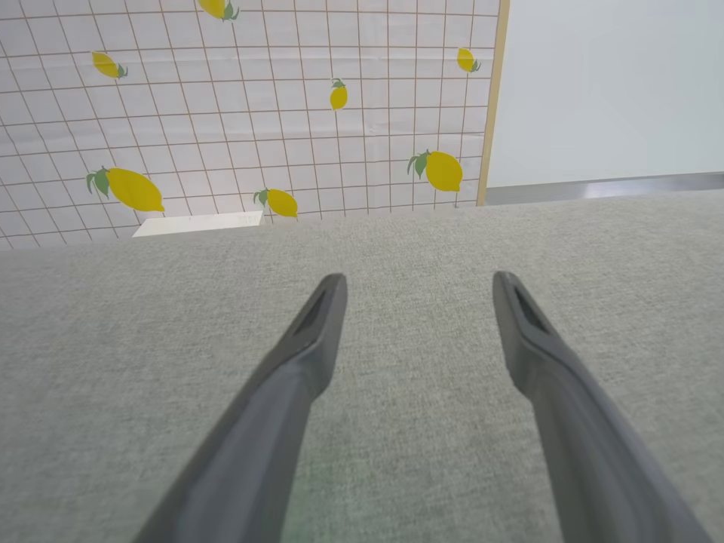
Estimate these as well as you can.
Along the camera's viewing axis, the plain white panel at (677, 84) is 87 cm out.
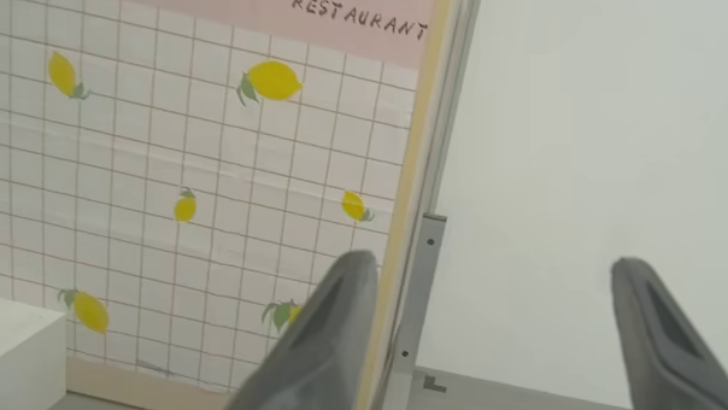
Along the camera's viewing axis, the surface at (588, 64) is 91 cm out.
